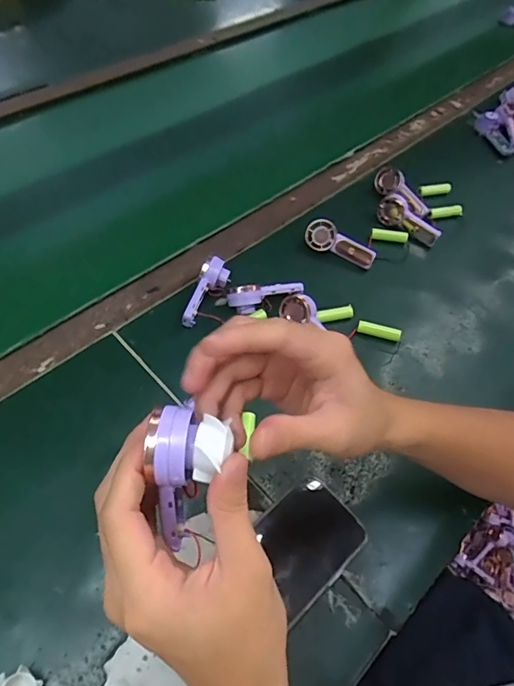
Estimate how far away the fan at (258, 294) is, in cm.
55.3
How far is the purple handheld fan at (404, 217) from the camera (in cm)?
64.4
